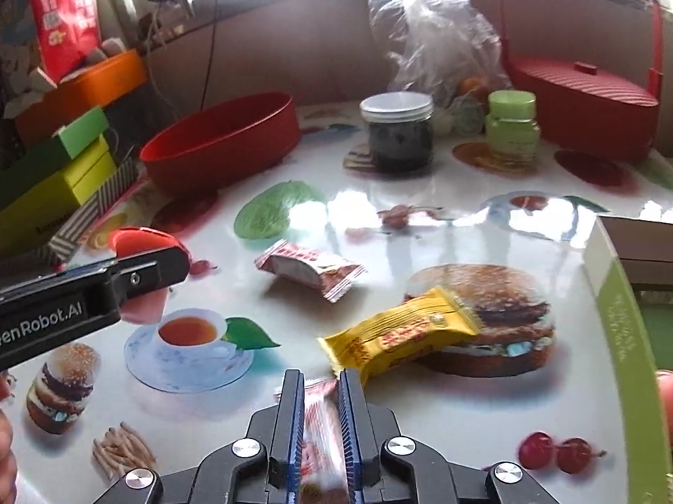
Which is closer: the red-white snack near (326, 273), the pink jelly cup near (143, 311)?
The pink jelly cup
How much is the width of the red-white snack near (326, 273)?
2.4 centimeters
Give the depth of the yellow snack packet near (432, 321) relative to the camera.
16.7 centimeters
